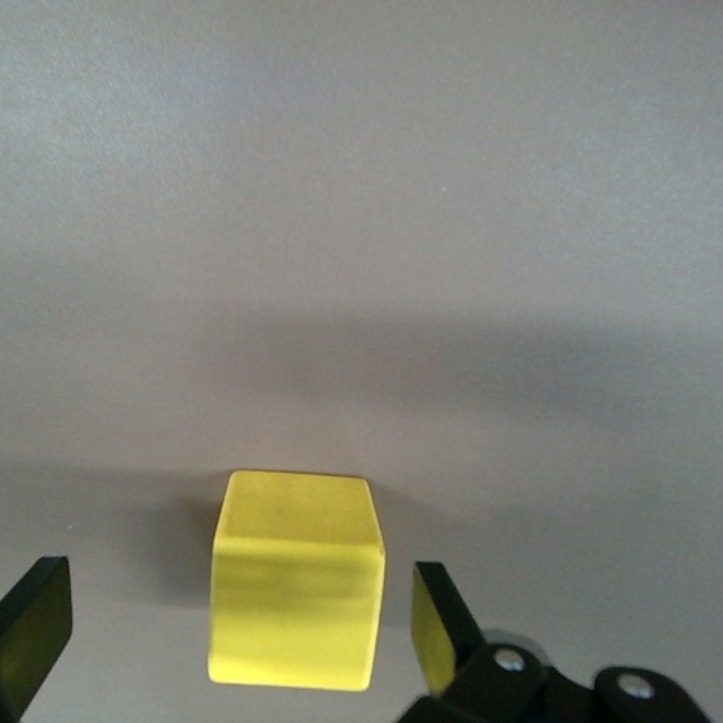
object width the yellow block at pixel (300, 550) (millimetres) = 47
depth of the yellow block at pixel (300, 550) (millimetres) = 160
